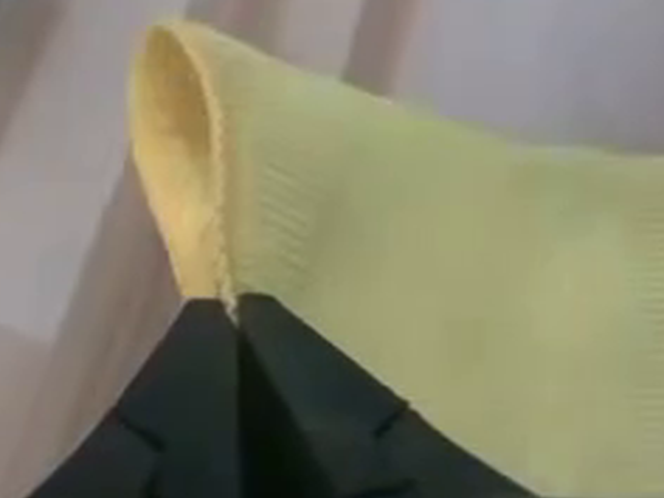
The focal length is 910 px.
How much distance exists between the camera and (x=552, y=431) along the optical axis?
175mm

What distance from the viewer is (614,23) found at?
222 millimetres

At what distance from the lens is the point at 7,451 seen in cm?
17.6

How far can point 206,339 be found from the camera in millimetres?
92

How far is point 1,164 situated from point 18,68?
2.8 cm

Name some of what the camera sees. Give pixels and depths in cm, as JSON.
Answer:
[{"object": "cloth", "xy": [575, 341], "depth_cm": 18.3}]

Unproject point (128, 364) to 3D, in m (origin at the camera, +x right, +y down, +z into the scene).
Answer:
(-0.042, 0.024, 0.184)

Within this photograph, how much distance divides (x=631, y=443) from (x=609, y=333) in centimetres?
2.0

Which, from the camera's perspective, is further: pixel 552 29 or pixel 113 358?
pixel 552 29

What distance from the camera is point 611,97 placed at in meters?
0.212

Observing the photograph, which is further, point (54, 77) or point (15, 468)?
point (54, 77)

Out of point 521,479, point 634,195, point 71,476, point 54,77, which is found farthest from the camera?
point 54,77

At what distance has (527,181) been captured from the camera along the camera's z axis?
19.5 centimetres

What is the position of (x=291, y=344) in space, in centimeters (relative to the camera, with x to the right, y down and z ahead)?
(-0.4, 0.9, 9.3)

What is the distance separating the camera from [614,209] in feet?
0.640

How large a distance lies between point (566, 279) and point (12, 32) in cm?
14.4

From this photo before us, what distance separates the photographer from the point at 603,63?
216 mm

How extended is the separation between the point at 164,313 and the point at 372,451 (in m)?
0.123
